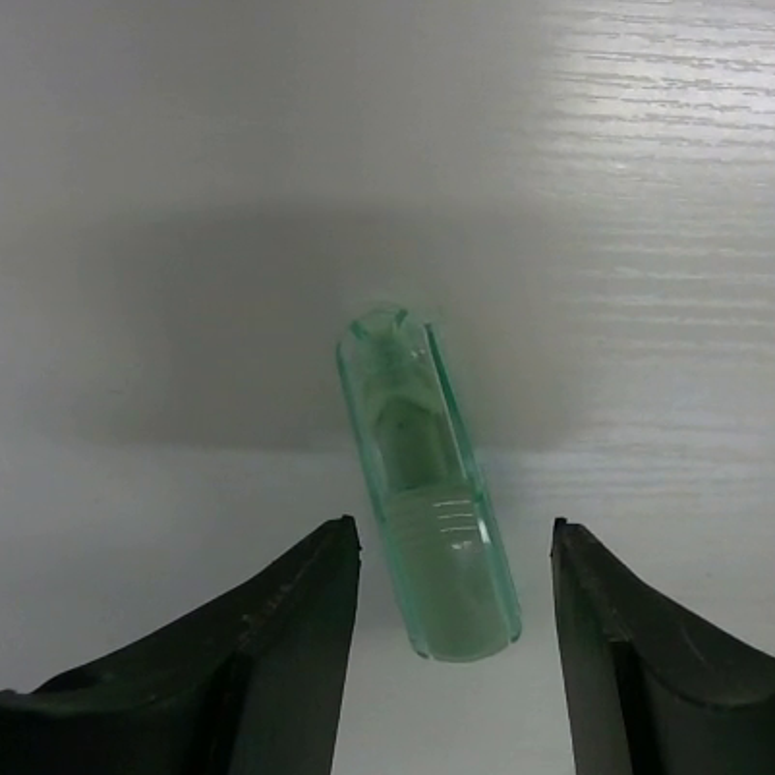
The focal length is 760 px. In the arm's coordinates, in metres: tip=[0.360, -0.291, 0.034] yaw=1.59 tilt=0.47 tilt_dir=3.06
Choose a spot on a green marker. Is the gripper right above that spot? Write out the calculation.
Green marker: pixel (426, 486)
Where the gripper would land: (451, 502)
Gap right in the picture ≈ -0.005 m
Gap up in the picture ≈ 0.005 m
Picture right, in the arm's axes = (cos(yaw), sin(yaw)) = (cos(1.59), sin(1.59)) = (-0.019, 1.000)
Picture up, in the arm's axes = (-sin(yaw), cos(yaw)) = (-1.000, -0.019)
Move = gap right × picture right + gap up × picture up = -0.005 × (-0.019, 1.000) + 0.005 × (-1.000, -0.019) = (-0.005, -0.005) m
Goal = tip + move = (0.360, -0.291) + (-0.005, -0.005) = (0.355, -0.296) m
Distance to move = √((-0.005)² + (-0.005)²) = 0.007 m
Lined up (within 0.02 m)? 0.007 < 0.02, so yes
